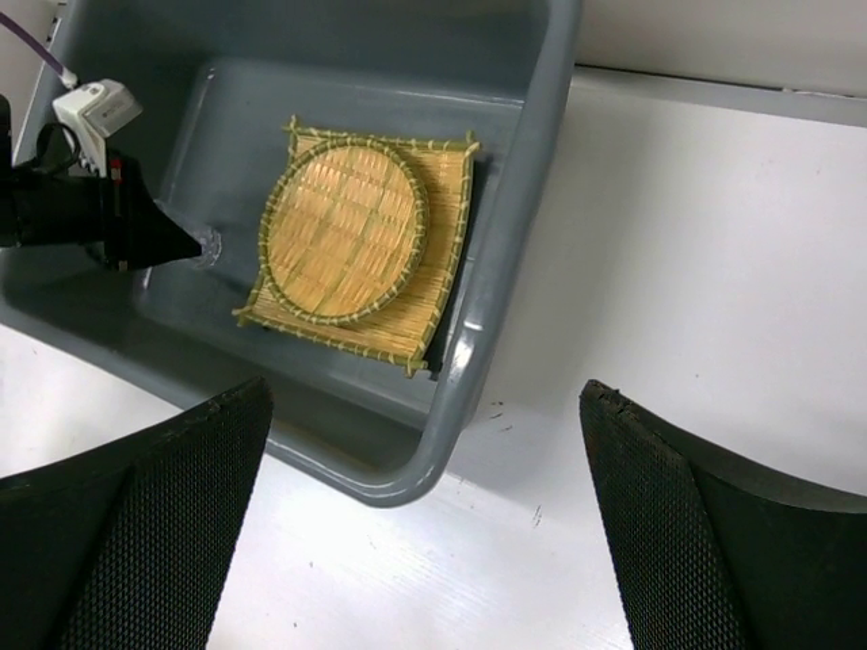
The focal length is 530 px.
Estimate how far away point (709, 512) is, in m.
0.07
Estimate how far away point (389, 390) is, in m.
0.50
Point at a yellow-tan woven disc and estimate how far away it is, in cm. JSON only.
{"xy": [344, 224], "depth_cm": 50.3}
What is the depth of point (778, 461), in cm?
38.3
